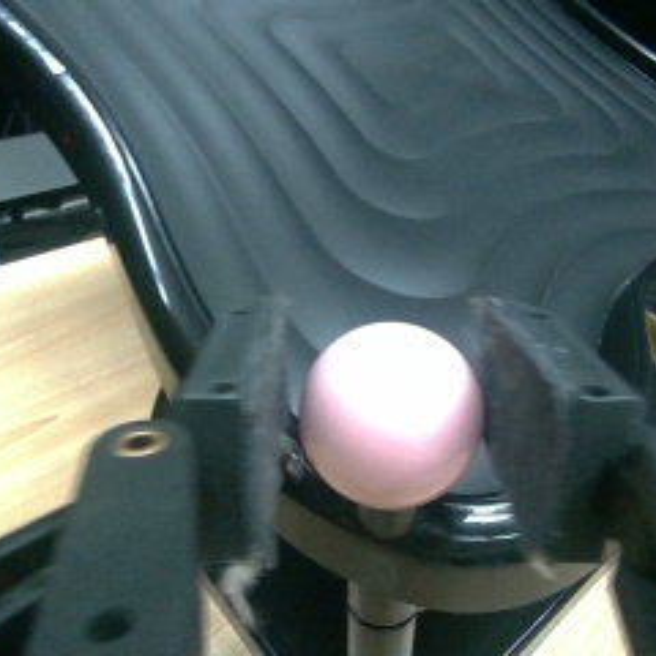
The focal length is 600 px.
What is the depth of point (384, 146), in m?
0.20
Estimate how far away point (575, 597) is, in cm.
20.5
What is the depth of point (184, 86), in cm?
18.4
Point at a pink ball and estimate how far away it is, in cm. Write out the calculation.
Pixel: (389, 408)
Opposite edges: (392, 323), (392, 509)
Span in the image = 509 - 323 = 186 px
Physical span ≈ 2.7 cm
Depth = focal length · physical span / span in the image = 600 · 2.7 / 186 = 8.7 cm
